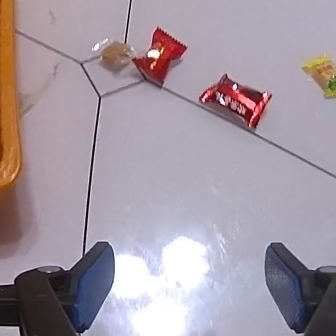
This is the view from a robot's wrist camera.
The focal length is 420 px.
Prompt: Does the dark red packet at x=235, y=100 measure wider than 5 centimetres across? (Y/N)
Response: N

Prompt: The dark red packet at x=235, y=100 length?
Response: 5.4 centimetres

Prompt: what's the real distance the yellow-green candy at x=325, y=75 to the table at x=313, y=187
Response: 12.0 centimetres

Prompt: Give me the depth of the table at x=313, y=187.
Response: 33.1 centimetres

